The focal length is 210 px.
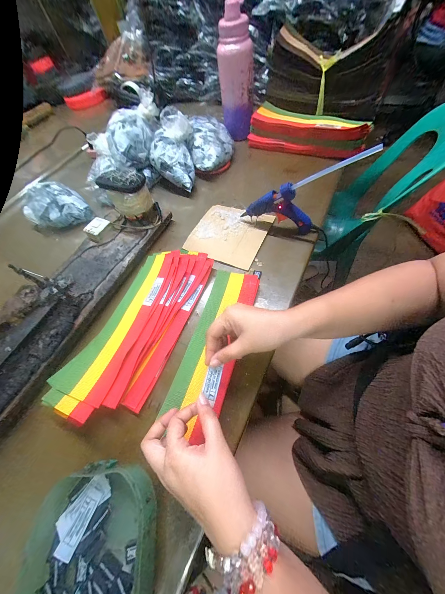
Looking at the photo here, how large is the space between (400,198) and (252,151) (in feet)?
1.369

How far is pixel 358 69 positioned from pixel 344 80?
0.031m

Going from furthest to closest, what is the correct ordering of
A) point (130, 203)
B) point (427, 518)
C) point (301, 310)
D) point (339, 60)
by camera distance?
point (339, 60) → point (130, 203) → point (301, 310) → point (427, 518)

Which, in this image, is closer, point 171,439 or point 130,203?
point 171,439

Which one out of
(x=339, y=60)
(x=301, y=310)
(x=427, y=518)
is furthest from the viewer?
(x=339, y=60)

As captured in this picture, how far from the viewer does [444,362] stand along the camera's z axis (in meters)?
0.175

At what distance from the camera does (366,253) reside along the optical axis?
1.320 meters

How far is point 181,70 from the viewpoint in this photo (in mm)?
840

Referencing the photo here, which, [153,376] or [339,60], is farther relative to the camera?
[339,60]

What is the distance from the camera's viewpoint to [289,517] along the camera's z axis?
0.334 metres

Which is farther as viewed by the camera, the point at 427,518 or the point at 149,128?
the point at 149,128

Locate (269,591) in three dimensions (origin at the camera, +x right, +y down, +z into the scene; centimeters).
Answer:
(3.5, 22.1, 15.8)

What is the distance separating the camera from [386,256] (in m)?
1.302

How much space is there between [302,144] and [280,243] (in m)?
0.342

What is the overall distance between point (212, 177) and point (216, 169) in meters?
0.025

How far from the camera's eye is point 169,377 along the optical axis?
33.6cm

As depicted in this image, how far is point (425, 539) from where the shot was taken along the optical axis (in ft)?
0.477

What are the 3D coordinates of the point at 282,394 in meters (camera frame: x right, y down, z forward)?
(0.152, 0.248, 0.532)

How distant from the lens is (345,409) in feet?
1.052

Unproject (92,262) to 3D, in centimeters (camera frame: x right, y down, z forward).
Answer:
(-28.0, -7.4, 45.1)

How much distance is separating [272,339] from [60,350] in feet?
1.159

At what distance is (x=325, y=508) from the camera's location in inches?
12.23

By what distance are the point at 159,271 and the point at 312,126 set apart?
0.530 metres
